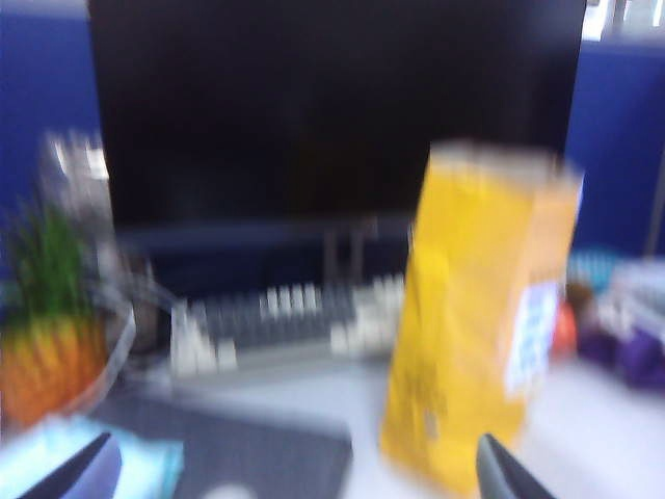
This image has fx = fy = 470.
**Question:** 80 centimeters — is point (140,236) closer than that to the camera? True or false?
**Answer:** true

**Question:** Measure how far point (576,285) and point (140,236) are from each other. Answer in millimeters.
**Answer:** about 594 millimeters

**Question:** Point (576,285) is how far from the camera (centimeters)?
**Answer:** about 69.0 centimeters

